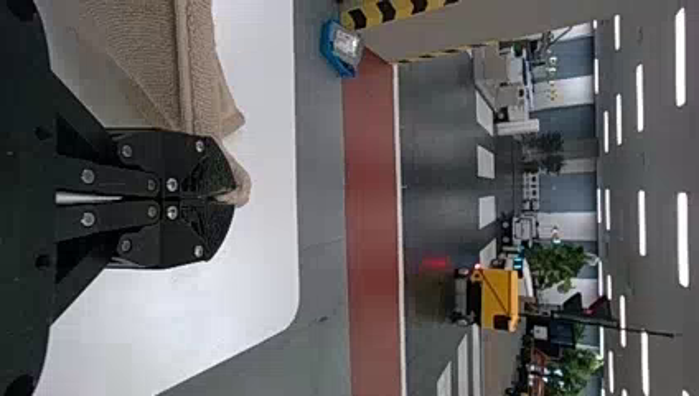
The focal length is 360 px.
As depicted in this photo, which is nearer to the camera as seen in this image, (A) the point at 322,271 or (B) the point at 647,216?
(A) the point at 322,271

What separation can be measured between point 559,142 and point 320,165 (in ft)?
45.037

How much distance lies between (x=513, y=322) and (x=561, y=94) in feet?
37.782

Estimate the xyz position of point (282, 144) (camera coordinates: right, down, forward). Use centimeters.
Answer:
(-10.1, -7.3, 50.2)

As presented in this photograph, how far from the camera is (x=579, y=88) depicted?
1256.9 cm

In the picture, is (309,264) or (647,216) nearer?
(309,264)

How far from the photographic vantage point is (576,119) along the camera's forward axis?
1277.7 cm

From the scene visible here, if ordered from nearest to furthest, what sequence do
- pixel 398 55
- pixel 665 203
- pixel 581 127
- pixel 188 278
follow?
pixel 188 278 < pixel 398 55 < pixel 665 203 < pixel 581 127

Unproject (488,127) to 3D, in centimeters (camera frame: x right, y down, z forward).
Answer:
(282.3, -144.7, 752.7)

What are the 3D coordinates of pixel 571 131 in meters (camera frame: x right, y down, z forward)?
(7.863, -2.376, 12.917)

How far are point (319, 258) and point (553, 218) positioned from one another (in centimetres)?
1416.5

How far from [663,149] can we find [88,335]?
7382 mm

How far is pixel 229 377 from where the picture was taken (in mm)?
1391

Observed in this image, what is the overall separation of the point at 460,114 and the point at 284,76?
5122 mm

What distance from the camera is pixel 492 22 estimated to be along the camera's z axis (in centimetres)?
218.8

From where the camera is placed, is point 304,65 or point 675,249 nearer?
point 304,65

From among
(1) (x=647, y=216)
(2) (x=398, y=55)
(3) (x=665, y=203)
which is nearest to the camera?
(2) (x=398, y=55)

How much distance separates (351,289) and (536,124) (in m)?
7.537

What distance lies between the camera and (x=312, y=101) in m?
1.936

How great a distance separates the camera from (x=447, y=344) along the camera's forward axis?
4300 mm

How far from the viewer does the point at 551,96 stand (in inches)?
507.91

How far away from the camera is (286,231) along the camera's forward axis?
50.2 centimetres

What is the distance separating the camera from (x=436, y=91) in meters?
4.094
